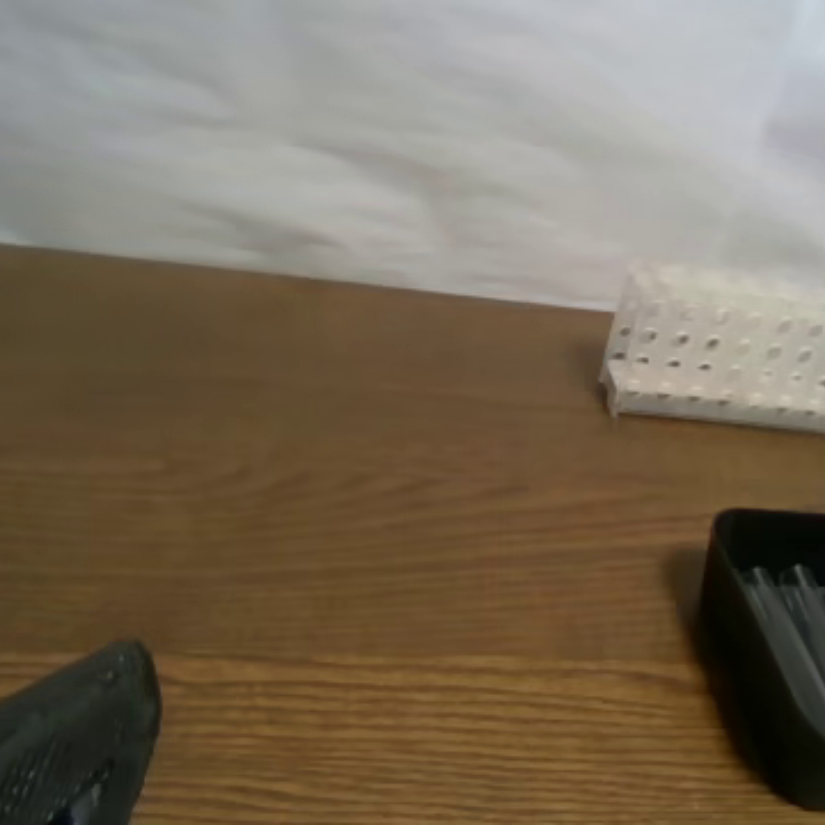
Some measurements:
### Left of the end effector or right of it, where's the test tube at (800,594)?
right

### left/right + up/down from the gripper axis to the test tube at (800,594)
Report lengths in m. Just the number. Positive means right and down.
(0.136, 0.169)

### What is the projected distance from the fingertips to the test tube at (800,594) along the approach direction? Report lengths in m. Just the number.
0.223

